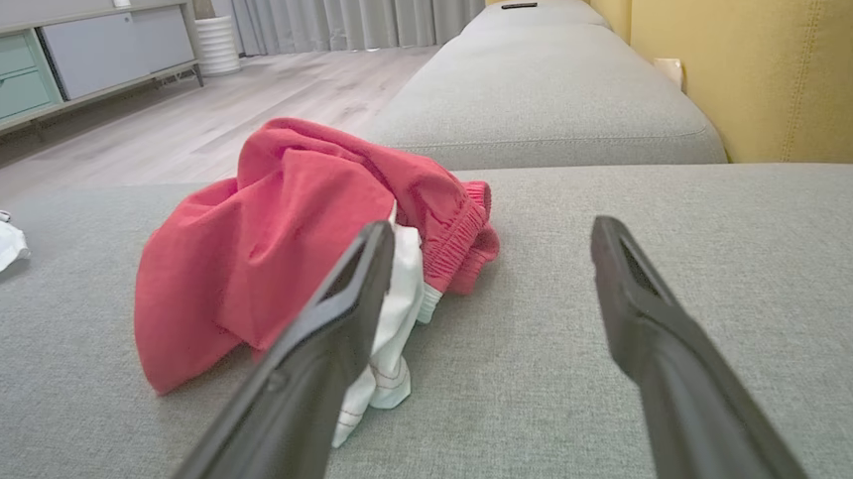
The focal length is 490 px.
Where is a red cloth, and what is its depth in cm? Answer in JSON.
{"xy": [249, 243], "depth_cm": 21.8}
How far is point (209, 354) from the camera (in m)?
0.240
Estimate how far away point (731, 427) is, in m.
0.060
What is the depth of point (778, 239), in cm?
32.9
